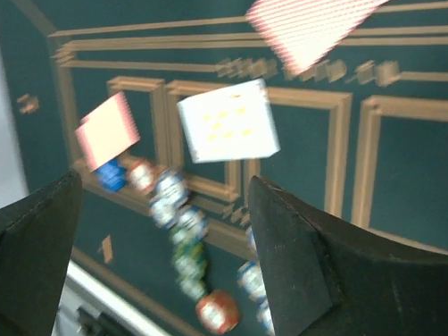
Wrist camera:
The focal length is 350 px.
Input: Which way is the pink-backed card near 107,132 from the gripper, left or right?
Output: Left.
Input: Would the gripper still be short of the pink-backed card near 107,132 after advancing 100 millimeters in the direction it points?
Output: Yes.
